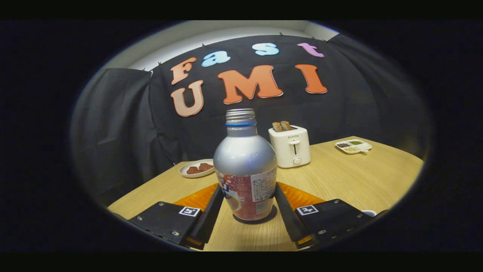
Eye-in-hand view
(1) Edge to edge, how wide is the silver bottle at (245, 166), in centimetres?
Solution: 6.1
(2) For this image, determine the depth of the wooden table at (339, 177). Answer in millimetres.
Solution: 277
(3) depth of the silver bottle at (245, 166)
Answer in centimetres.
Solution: 10.4
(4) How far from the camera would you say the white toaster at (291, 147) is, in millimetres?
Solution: 432
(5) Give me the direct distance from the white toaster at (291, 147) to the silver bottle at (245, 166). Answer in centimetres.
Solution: 37.0
